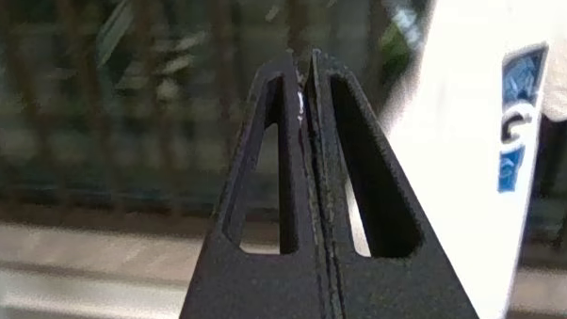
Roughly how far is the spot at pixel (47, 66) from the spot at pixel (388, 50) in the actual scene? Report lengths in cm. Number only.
63.9
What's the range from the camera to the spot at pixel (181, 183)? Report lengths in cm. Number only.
131.5
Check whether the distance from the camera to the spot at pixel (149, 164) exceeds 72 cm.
Yes.
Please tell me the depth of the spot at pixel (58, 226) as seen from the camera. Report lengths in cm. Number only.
141.9
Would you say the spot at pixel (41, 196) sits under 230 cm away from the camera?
Yes.
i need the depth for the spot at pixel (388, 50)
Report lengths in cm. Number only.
103.6
